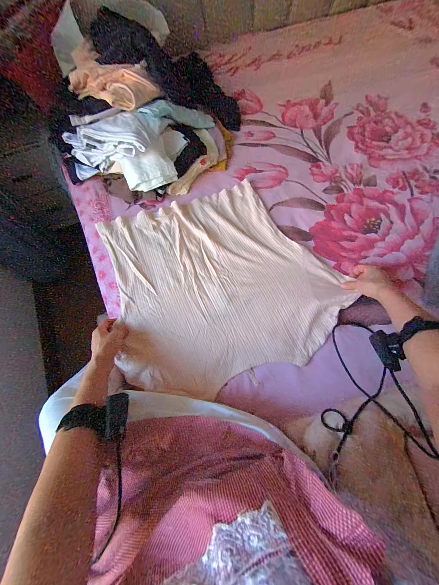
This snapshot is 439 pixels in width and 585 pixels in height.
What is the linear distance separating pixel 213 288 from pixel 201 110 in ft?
2.149

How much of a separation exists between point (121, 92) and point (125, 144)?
153 millimetres

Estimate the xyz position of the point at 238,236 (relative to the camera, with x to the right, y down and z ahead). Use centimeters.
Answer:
(5.7, -16.4, 64.2)

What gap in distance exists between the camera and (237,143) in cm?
76.4

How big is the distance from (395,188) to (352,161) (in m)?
0.164

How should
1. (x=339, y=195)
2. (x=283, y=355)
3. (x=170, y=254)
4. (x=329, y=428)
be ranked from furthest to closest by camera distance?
(x=339, y=195), (x=170, y=254), (x=283, y=355), (x=329, y=428)

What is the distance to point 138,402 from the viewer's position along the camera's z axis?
1.446 ft

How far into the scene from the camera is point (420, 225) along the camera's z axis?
2.162 feet

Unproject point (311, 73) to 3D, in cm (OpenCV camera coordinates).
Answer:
(37.1, -88.7, 88.1)

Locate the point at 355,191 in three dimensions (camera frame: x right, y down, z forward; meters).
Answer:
(0.436, -0.325, 0.698)

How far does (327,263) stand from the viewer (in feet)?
2.007

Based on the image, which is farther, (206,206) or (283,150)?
(283,150)

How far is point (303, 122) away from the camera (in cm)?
79.6

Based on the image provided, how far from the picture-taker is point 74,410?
0.356m

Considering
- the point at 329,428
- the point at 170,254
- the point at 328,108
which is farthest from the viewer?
the point at 328,108

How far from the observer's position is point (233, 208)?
68.0cm

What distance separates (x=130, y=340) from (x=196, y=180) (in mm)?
531

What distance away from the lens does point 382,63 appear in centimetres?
94.6

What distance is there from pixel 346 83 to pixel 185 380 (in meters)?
1.270

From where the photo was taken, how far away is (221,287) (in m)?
0.588

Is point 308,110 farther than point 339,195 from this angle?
Yes

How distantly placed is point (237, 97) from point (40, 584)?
1.212 m

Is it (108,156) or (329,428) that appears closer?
(329,428)
